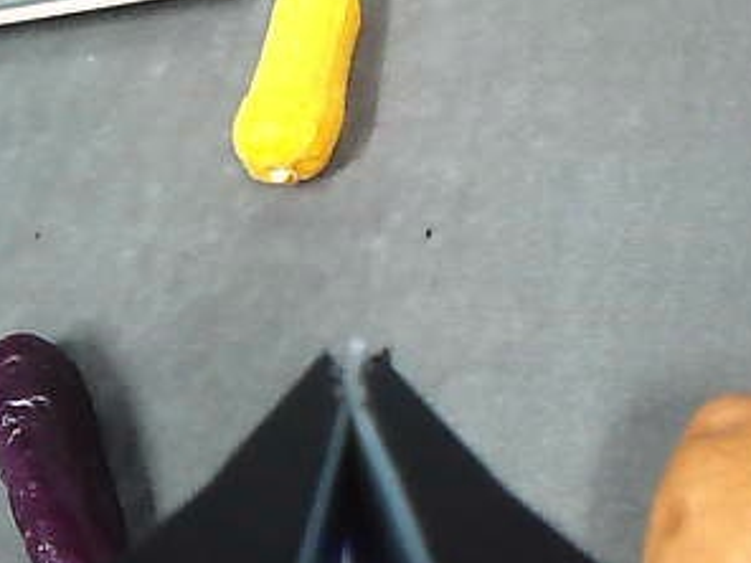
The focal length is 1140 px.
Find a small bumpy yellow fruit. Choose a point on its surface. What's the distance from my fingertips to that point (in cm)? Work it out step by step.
Where the fingertips would meet: at (359, 379), depth ≈ 13.4 cm
Small bumpy yellow fruit: at (293, 112), depth ≈ 49.3 cm
Forward = object depth - fingertip depth = 49.3 - 13.4 = 35.9 cm
Right of the fingertips ≈ -2.9 cm
Down from the fingertips ≈ -4.6 cm
Straight-line distance = √(forward² + right² + down²) = √(35.9² + (-2.9)² + (-4.6)²) = 36.3 cm
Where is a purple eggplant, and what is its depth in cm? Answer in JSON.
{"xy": [26, 391], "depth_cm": 46.8}
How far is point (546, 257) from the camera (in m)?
0.441
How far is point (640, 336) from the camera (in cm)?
40.8
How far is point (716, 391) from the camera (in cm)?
38.6
